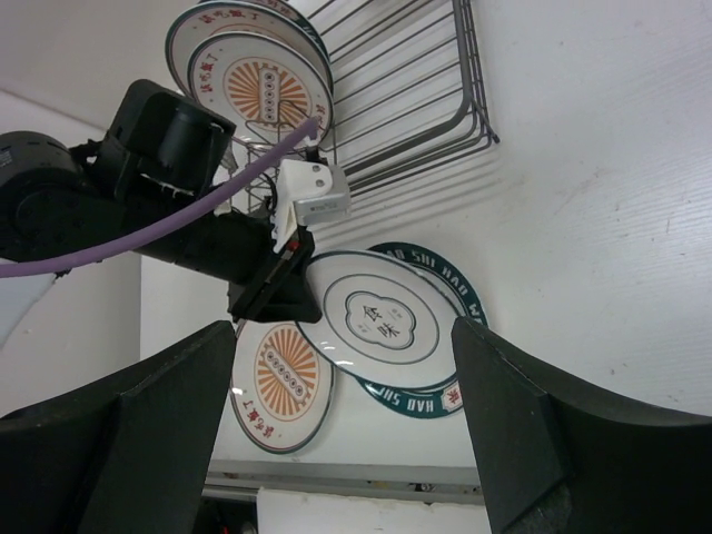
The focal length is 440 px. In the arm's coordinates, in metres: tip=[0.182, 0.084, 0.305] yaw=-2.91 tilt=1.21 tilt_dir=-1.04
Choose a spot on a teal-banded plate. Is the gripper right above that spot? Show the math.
Teal-banded plate: at (436, 403)
Spot straight below the gripper: (570, 351)
Gap right in the image ≈ -0.126 m
Gap up in the image ≈ -0.044 m
Image right, in the arm's axes = (cos(yaw), sin(yaw)) = (cos(-2.91), sin(-2.91)) = (-0.973, -0.230)
Image up, in the arm's axes = (-sin(yaw), cos(yaw)) = (0.230, -0.973)
Move = gap right × image right + gap up × image up = -0.126 × (-0.973, -0.230) + (-0.044) × (0.230, -0.973) = (0.112, 0.072) m
Goal = tip + move = (0.182, 0.084) + (0.112, 0.072) = (0.294, 0.156) m
Length of the move = √(0.112² + 0.072²) = 0.133 m
Lined up (within 0.02 m)? 0.133 ≥ 0.02, so no
